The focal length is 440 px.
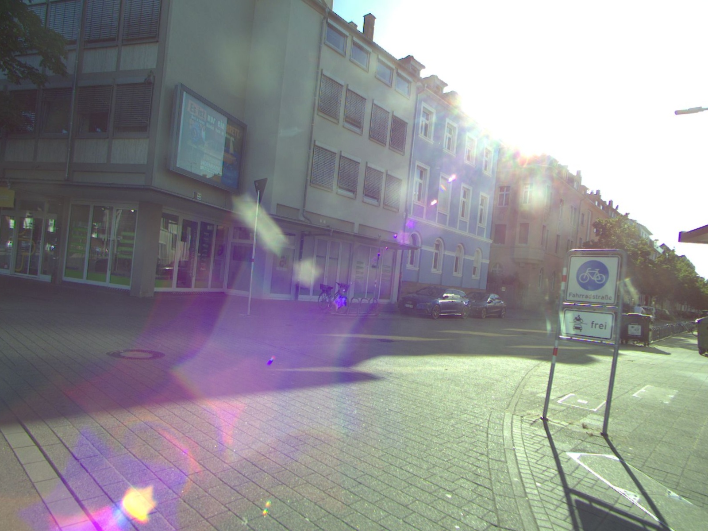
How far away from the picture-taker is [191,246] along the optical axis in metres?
19.1

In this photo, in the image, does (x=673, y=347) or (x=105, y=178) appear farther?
(x=673, y=347)

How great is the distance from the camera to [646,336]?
1836 cm

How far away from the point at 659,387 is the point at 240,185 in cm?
1554

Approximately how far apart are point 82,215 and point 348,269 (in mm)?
11320

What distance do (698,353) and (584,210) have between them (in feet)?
125

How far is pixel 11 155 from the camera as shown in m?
16.7

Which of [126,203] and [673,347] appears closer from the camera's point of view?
[126,203]

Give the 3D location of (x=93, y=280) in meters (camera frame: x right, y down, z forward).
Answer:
(-8.95, 0.50, 15.05)

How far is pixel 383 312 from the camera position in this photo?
19502 millimetres

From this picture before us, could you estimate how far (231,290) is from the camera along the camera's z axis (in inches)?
727

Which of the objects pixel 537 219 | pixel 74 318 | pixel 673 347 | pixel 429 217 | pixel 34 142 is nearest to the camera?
pixel 74 318

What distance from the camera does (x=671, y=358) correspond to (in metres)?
14.4

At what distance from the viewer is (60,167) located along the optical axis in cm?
1579

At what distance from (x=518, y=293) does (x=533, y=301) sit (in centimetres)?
179

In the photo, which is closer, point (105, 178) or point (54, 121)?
point (105, 178)

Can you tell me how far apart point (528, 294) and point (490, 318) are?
16.9 meters

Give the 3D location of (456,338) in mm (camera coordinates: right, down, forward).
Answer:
(3467, 2349, 14559)

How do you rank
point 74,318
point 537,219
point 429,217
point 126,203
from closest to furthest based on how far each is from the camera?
point 74,318 < point 126,203 < point 429,217 < point 537,219

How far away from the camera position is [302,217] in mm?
19241

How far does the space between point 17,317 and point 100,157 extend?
8.25 m

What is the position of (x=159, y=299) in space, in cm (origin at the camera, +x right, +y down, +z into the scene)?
(-633, 107, 1424)

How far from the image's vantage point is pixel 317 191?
781 inches
